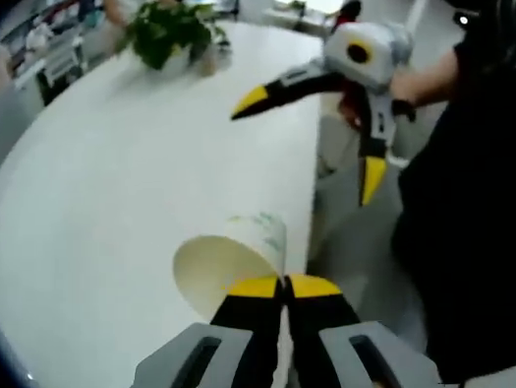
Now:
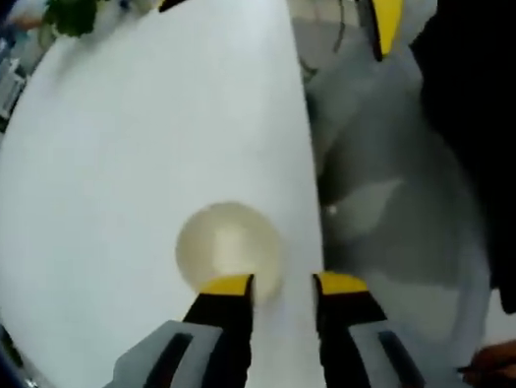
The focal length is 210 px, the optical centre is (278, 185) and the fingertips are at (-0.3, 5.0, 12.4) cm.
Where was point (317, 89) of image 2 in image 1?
[327, 190]
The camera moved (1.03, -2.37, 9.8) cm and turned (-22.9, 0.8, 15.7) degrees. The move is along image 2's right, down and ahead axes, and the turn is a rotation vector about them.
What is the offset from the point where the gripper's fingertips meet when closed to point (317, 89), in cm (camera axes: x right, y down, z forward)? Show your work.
In image 1: (327, 190)
Lens distortion: small
With the camera's turn undone = (327, 190) rotated by (22.9, -0.8, -15.7) degrees = (315, 89)
Disparity in x = 315 - 317 = -2 px, too small to triangulate
Depth ≈ 29.1 cm
Right of the camera ≈ 5.9 cm
Down from the camera ≈ -14.6 cm
Offset = (right, down, depth) - fingertips = (5.9, -14.6, 29.1) - (-0.3, 5.0, 12.4) = (6.2, -19.6, 16.7) cm
Is that point where the fingertips would close? no
